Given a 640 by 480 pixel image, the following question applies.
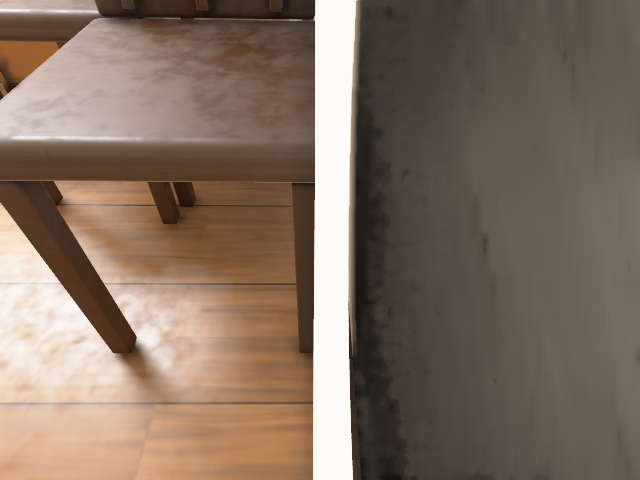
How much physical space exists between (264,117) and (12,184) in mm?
324

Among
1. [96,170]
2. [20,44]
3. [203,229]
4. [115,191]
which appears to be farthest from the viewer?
[20,44]

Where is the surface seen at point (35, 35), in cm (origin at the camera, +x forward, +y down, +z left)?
(77.6, -40.2, 56.0)

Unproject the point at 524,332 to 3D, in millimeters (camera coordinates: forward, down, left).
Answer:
(152, 36, -79)

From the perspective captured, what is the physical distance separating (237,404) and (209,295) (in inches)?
10.53

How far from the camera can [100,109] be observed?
495 mm

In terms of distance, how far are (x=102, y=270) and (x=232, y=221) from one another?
0.337 metres

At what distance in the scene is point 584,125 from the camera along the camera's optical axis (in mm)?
119

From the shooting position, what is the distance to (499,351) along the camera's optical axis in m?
0.173

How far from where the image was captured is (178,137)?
0.454 meters

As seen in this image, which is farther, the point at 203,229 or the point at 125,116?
the point at 203,229

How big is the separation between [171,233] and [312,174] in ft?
2.278

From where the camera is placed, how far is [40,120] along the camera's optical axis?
1.557 feet

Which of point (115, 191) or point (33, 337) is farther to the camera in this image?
point (115, 191)

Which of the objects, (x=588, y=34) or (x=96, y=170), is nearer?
(x=588, y=34)

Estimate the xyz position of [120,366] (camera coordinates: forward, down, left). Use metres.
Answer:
(0.786, 0.252, 0.398)

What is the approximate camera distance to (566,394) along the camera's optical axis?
127mm

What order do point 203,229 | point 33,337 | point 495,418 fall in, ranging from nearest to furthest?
1. point 495,418
2. point 33,337
3. point 203,229

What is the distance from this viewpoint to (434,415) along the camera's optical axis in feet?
0.867

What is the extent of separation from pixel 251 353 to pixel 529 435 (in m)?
0.715

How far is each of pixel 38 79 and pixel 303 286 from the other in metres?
0.482

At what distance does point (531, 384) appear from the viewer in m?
0.147

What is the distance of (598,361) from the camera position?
11.3 cm
